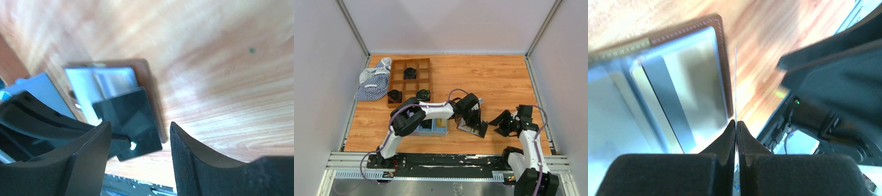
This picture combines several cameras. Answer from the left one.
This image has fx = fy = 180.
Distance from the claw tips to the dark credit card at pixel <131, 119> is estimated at 4 centimetres.
